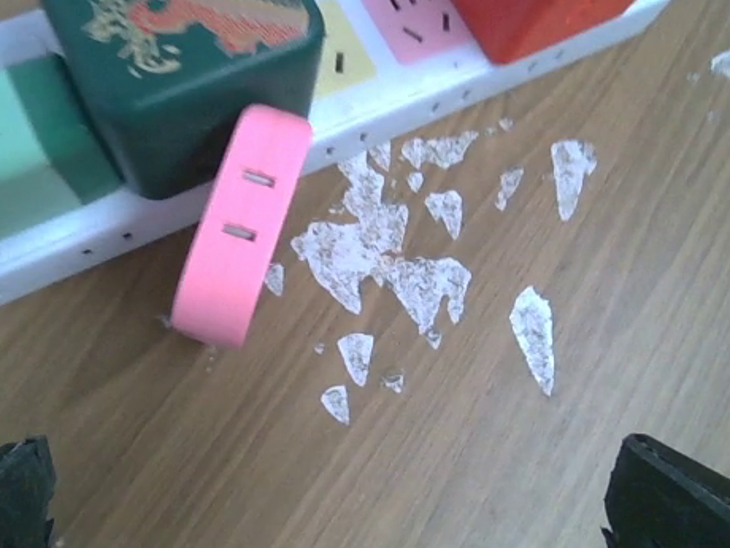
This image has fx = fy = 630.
From the camera's view, which side of the dark green cube @ x=175, y=27 should I push, right or left, to slide it away from the power strip?
a: right
b: left
Answer: b
Suppose the gripper picks items starting from the bottom of the frame and working up. Which of the dark green cube @ x=175, y=27 or the power strip does it pick first?
a: the power strip
b: the dark green cube
Answer: a
If this photo were mirrored left-to-right, would the power strip appear on the right or left of the pink plug?
a: left
b: right
Answer: b
Would the pink plug be cut away before the middle if you cropped the photo bit by bit from its right side?
a: no
b: yes
Answer: a
